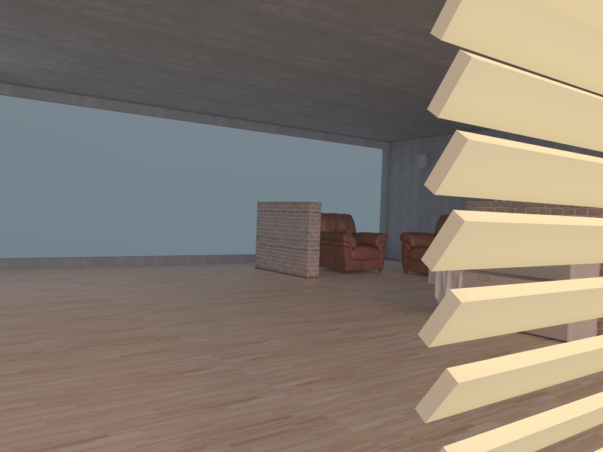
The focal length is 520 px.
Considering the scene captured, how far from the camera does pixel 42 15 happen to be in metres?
4.39

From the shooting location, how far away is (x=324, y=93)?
6.82 m

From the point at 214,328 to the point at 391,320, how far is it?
1.52 m

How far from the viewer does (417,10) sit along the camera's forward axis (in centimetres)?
401

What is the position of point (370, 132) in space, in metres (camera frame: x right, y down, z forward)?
(1.30, -1.76, 9.78)

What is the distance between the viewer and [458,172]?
0.43 m

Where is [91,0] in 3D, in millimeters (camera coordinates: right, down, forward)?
(-1625, -1748, 4043)

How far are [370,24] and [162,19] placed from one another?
1.75 m

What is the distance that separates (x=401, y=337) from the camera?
3.80 meters

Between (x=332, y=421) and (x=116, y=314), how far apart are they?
8.64ft

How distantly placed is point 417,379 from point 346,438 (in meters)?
0.91

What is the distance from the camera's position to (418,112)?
7846 mm

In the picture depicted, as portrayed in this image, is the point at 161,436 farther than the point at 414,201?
No

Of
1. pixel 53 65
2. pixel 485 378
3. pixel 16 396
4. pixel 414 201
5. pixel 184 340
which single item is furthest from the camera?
pixel 414 201

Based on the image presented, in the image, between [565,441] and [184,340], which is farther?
[184,340]

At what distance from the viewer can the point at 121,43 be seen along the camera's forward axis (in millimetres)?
5080

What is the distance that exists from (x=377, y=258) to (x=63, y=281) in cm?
452

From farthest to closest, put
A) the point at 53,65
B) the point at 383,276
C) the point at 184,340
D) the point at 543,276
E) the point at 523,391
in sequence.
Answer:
the point at 383,276, the point at 53,65, the point at 543,276, the point at 184,340, the point at 523,391

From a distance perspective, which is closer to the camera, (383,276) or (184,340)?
(184,340)

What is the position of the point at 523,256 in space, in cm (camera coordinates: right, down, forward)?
(21, 3, 50)

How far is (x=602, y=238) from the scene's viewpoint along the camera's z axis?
56 cm

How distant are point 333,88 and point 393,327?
351 centimetres

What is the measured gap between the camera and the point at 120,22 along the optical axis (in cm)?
449
